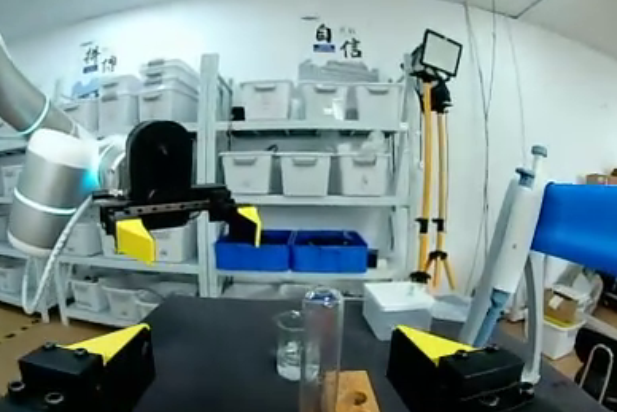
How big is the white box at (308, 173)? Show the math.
Actual size ≈ 25.3 cm
Edge pixels: (282, 173), (329, 173)
Size in the image = 329 - 282 = 47 px
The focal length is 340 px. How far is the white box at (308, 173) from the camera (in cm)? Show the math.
Distance = focal length · actual size / size in the image = 340 · 25.3 / 47 = 183.0 cm
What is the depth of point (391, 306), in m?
0.520
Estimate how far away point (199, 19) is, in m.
2.353
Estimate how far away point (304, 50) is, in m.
2.302
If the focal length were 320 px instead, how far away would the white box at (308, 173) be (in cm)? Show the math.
Distance = focal length · actual size / size in the image = 320 · 25.3 / 47 = 172.3 cm
